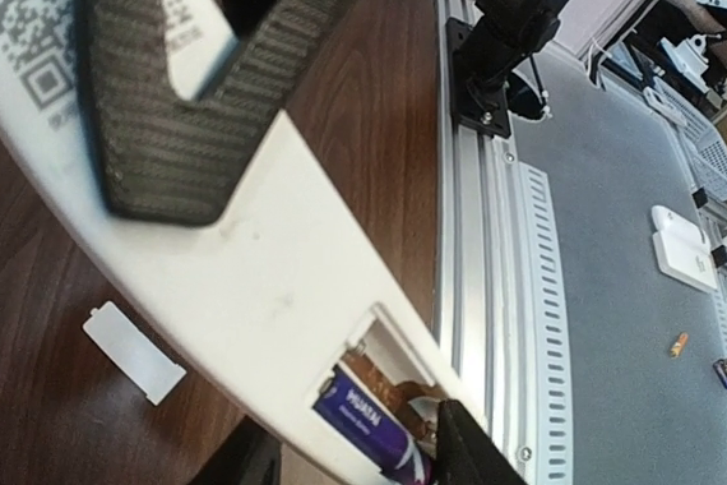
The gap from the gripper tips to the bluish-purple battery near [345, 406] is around 3cm.
